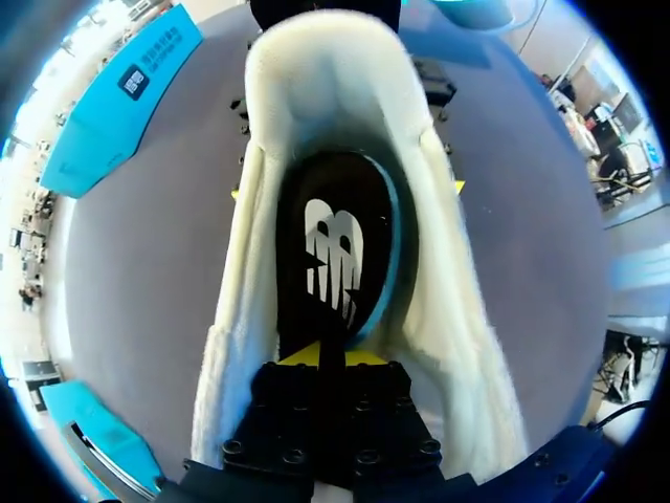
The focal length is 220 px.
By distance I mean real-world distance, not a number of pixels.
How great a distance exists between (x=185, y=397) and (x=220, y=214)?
175 millimetres

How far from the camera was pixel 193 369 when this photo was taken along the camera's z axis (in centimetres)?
14.6

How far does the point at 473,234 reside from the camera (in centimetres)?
13.8

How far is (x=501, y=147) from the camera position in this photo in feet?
0.47

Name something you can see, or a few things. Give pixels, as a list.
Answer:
- shoe (314, 72)
- black insole (336, 246)

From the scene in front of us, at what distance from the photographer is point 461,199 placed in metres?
0.14

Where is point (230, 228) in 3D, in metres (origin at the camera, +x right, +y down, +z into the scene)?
(-0.079, -0.021, 0.158)

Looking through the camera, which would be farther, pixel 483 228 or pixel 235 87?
pixel 235 87

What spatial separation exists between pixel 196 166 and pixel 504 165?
0.940ft

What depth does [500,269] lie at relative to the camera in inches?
5.21

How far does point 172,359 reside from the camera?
148mm

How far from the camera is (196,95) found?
194 mm

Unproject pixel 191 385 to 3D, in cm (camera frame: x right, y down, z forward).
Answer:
(-12.8, 11.5, 14.4)

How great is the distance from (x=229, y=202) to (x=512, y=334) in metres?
0.25

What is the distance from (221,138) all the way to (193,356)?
0.660 ft

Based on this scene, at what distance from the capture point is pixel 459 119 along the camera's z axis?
0.494ft

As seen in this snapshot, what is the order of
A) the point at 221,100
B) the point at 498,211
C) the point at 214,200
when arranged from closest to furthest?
the point at 498,211
the point at 214,200
the point at 221,100

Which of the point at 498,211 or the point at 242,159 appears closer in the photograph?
the point at 498,211
